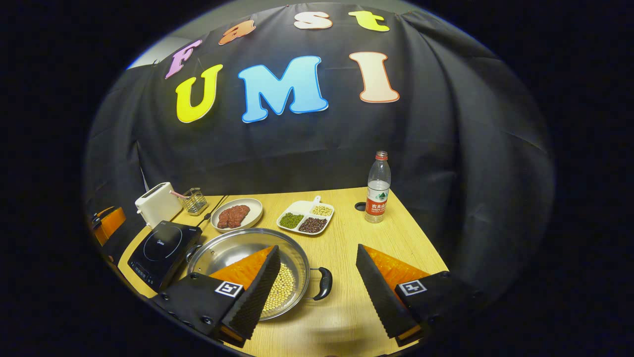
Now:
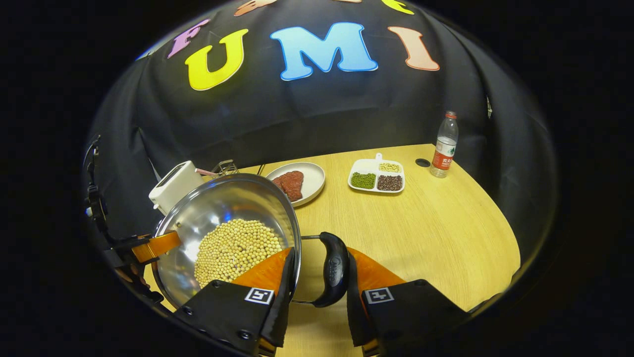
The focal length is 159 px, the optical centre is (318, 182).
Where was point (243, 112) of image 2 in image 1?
[213, 147]
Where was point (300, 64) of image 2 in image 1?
[258, 106]
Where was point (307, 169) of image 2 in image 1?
[253, 205]
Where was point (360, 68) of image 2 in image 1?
[310, 109]
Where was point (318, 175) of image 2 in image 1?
[259, 211]
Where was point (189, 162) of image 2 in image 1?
[168, 183]
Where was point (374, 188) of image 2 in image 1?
[295, 229]
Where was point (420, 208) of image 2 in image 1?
[330, 253]
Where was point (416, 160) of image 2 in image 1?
[356, 204]
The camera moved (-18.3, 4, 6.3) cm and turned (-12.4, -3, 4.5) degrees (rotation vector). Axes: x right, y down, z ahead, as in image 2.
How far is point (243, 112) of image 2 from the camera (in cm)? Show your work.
Match in image 1: (213, 147)
Lens distortion: too large to triangulate
Depth by eye: about 52.9 cm
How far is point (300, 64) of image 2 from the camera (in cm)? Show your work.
Match in image 1: (258, 106)
Lens distortion: too large to triangulate
Depth by eye: about 41.4 cm
